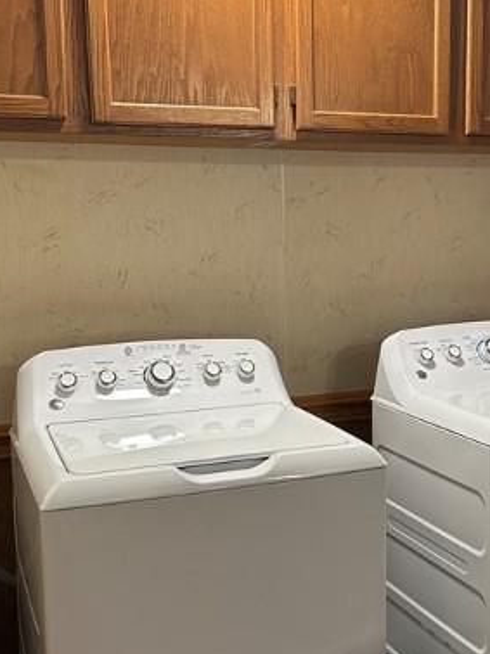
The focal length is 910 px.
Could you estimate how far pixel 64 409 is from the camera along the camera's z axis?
7.16 ft

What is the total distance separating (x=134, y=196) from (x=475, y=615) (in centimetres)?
138

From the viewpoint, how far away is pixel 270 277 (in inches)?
104

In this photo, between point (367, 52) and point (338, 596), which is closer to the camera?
point (338, 596)

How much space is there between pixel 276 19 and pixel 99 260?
78 centimetres

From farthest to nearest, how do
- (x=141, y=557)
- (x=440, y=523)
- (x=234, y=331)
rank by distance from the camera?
(x=234, y=331)
(x=440, y=523)
(x=141, y=557)

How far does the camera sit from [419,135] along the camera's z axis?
2391 mm

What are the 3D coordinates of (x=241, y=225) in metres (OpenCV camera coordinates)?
(-0.01, -0.29, 2.60)

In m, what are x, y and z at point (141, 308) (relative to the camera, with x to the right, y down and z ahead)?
(-0.28, -0.05, 2.53)

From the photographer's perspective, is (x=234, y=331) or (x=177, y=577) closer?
(x=177, y=577)

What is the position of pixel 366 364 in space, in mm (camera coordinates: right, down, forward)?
(369, 113, 2752)

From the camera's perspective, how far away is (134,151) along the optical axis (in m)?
2.49

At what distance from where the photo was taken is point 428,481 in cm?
225

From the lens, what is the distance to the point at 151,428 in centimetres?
207

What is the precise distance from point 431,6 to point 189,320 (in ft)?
3.52

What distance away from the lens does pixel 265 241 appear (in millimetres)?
2626

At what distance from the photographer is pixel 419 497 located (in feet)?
7.54

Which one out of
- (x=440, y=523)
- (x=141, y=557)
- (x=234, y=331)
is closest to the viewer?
(x=141, y=557)

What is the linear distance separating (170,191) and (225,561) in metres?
1.15

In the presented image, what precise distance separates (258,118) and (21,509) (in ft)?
3.52

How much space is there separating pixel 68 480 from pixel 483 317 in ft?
5.41

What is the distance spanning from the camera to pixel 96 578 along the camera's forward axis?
1674 mm
